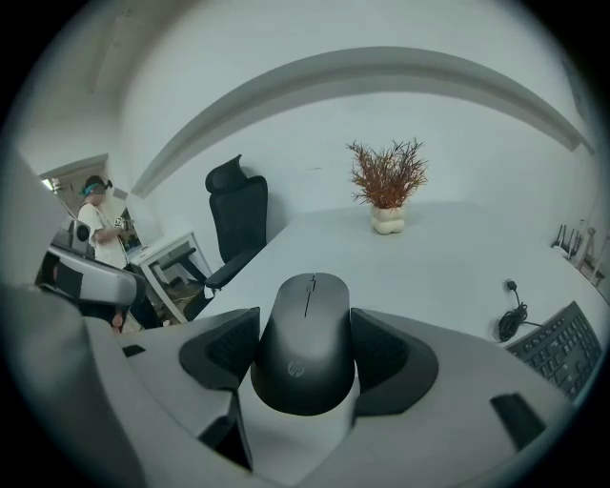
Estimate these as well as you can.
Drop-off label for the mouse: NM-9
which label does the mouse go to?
The mouse goes to NM-9.
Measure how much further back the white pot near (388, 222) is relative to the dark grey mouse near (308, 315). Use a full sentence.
Along the optical axis, the white pot near (388, 222) is offset behind the dark grey mouse near (308, 315) by 29.2 cm.
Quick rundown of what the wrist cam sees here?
The gripper is at a white table with an HP computer mouse between its fingers. A reddish-brown plant in a pale pot sits further back, with a black keyboard and a bundled cable on the right. An office chair is beside the table, and a person is standing in the background on the left.
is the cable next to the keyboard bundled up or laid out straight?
It's bundled up.
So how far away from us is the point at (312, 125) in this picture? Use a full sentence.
By my estimate, the point at (312, 125) is 60.8 cm from the camera.
